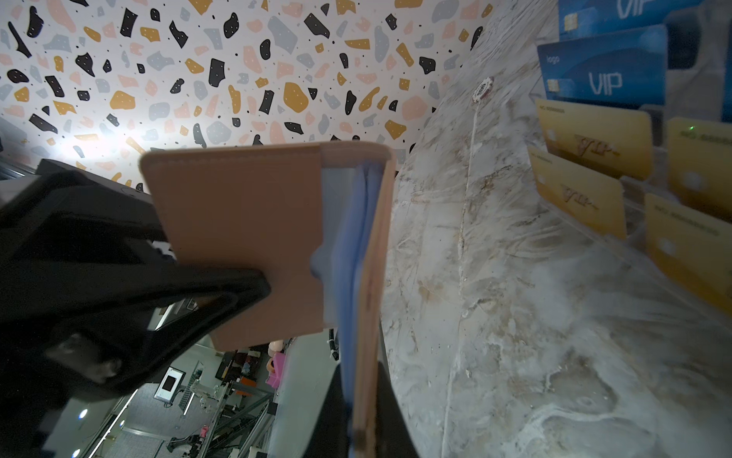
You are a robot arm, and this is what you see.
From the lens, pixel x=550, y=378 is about 17.8 centimeters away.
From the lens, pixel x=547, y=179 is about 21.2 centimeters away.
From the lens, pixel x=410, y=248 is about 43.0 centimeters away.
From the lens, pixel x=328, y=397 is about 7.6 centimeters away.
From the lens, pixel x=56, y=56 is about 57.6 centimeters away.
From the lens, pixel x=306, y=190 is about 9.8 centimeters away.
